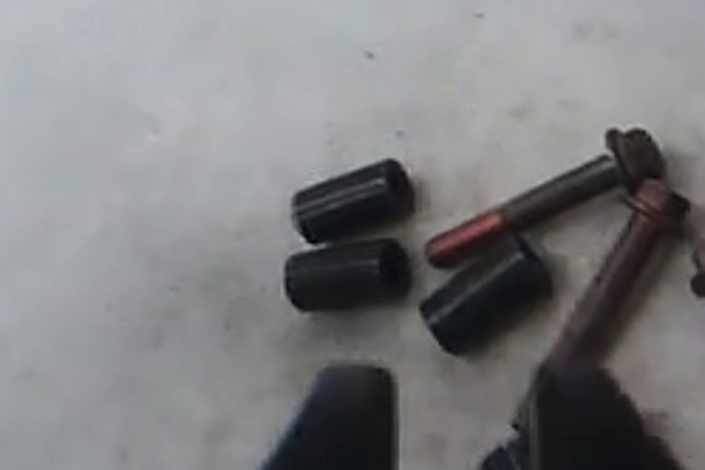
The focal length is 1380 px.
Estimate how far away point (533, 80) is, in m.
0.42
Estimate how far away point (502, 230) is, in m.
0.39
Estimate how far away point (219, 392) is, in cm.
41.9
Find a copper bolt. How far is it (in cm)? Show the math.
Position in the image: (635, 157)
Opposite edges: (425, 247), (655, 144)
Size in pixels = sqrt((655 - 425)^2 + (247 - 144)^2) = 252 px
True size ≈ 7.4 cm
Distance = focal length * true size / size in pixels = 1380 * 7.4 / 252 = 40.5 cm
